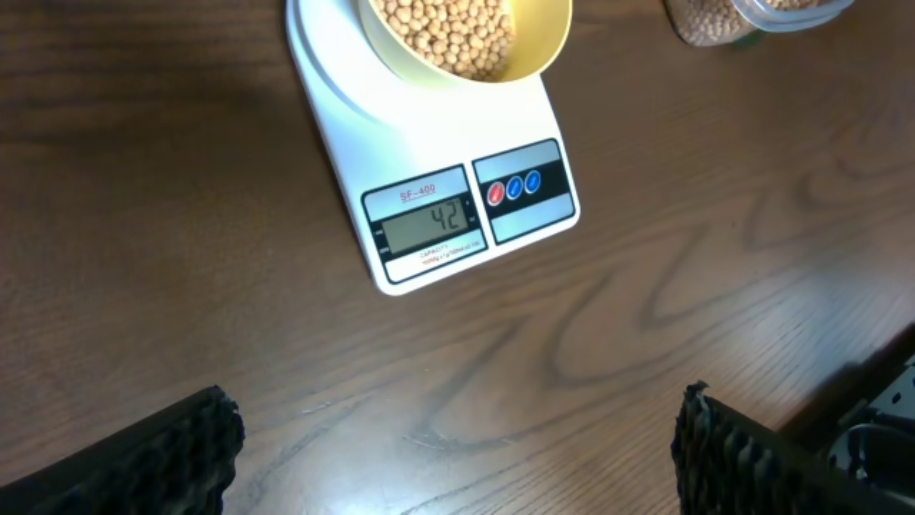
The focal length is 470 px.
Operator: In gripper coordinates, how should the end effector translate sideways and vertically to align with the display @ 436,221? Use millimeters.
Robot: left 15, down 31
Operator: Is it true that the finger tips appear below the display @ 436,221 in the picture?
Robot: yes
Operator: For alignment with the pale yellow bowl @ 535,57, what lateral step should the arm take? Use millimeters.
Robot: right 41
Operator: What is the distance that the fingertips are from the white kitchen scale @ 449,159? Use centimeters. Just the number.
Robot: 20.9
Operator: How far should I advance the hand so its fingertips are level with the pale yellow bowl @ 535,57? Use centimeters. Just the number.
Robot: 20.9
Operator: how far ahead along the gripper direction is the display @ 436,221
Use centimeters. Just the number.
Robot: 18.9
